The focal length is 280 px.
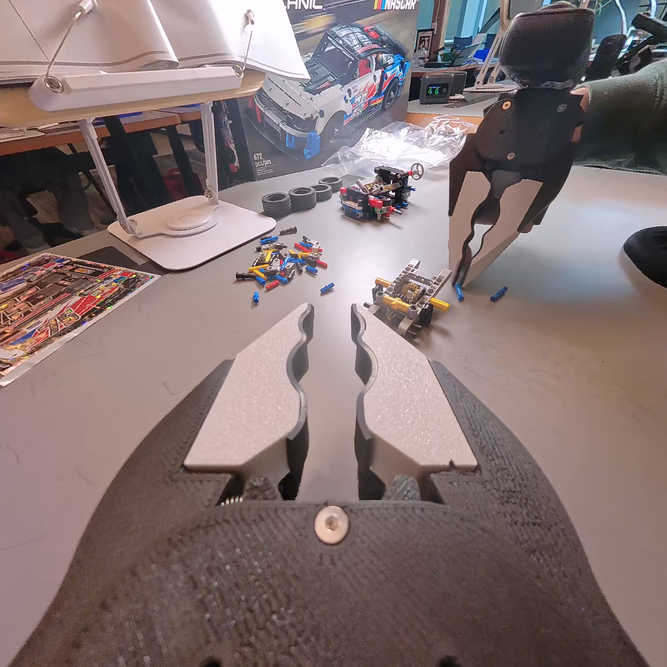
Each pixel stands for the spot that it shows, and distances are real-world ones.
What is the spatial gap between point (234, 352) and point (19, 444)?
14.5cm

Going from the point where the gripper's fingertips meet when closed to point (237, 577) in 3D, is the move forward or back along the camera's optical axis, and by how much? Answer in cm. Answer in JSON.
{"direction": "back", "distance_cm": 10.9}

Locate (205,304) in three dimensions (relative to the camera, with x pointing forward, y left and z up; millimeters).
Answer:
(282, 129, 29)

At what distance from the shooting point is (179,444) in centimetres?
6.8

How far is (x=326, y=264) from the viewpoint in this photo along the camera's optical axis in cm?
32.0

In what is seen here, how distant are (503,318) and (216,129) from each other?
583mm

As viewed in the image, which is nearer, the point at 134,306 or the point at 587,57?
the point at 587,57

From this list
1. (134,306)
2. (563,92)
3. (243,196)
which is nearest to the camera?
(563,92)

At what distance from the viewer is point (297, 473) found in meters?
0.162

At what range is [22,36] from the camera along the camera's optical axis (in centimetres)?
21.6

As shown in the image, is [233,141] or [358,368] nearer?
[358,368]

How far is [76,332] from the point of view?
10.17 inches

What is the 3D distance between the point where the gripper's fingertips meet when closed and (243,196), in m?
0.445

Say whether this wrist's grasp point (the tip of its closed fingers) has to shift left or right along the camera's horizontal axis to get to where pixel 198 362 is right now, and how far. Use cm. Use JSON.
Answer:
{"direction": "left", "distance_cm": 11.0}

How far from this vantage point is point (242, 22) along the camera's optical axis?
341 millimetres

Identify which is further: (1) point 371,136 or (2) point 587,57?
(1) point 371,136

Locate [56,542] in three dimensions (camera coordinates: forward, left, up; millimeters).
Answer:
(145, 143, -108)

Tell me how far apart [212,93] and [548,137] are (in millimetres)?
354

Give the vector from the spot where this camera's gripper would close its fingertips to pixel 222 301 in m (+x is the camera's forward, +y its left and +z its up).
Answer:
(0.131, 0.113, 0.018)

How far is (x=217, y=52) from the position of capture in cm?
31.1

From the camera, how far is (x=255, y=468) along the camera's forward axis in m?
0.064

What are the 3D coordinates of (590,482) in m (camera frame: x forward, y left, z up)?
(0.154, -0.141, -0.082)

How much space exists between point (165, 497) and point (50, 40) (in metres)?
0.374

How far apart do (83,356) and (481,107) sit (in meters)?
0.957

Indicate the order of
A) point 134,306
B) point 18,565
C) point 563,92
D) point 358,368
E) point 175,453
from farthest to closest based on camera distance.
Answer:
point 134,306 > point 563,92 > point 18,565 > point 358,368 > point 175,453

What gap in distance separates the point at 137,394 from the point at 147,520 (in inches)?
7.47

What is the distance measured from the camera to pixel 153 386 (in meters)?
0.213
